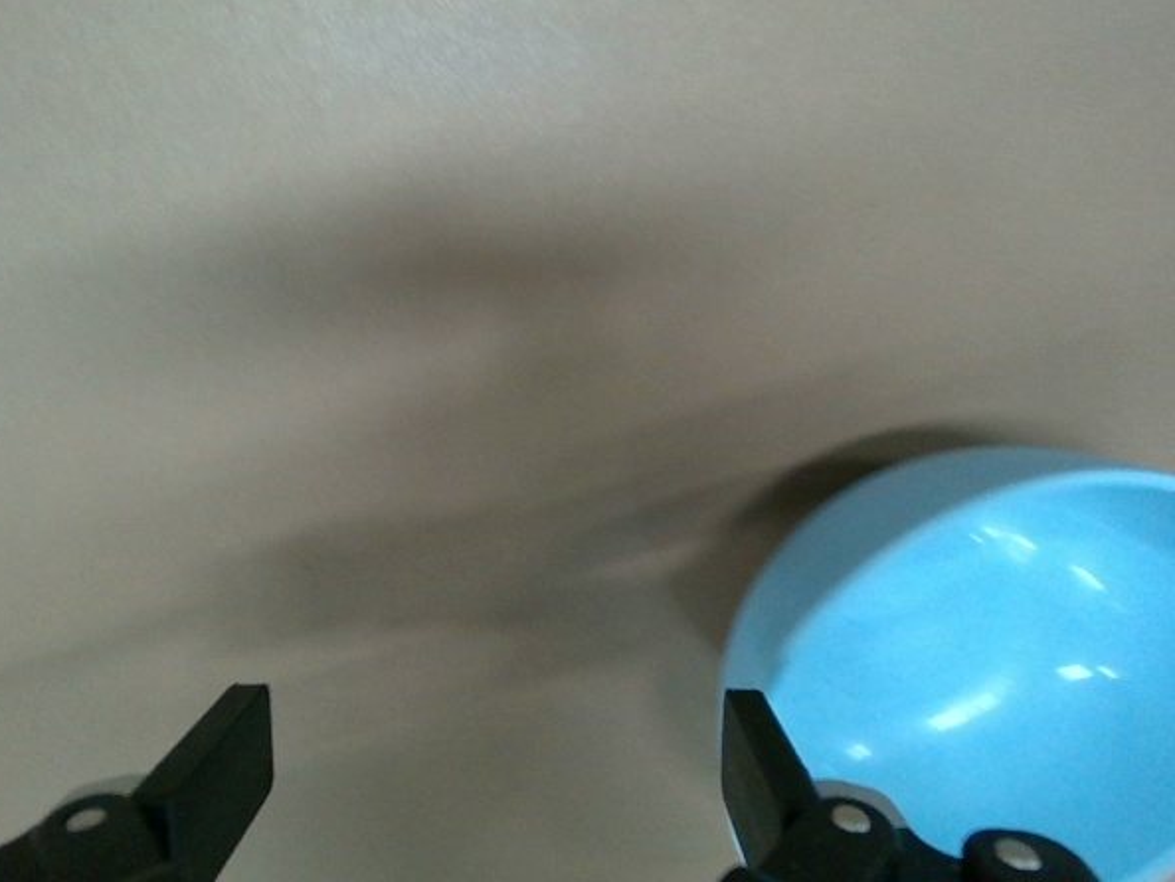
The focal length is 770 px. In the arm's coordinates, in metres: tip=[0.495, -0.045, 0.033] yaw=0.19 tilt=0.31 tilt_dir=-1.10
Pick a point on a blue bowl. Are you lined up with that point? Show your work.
Blue bowl: pixel (958, 635)
Going straight down, the gripper lands at: (494, 592)
Error right in the picture ~ 0.126 m
Error up in the picture ~ -0.018 m
Picture right, in the arm's axes = (cos(yaw), sin(yaw)) = (cos(0.19), sin(0.19)) = (0.982, 0.189)
Picture up, in the arm's axes = (-sin(yaw), cos(yaw)) = (-0.189, 0.982)
Move = error right * picture right + error up * picture up = 0.126 * (0.982, 0.189) + (-0.018) * (-0.189, 0.982) = (0.127, 0.006) m
Goal = tip + move = (0.495, -0.045) + (0.127, 0.006) = (0.622, -0.039) m
Length of the move = sqrt(0.127**2 + 0.006**2) = 0.127 m
Lined up (within 0.02 m)? 0.127 >= 0.02, so no
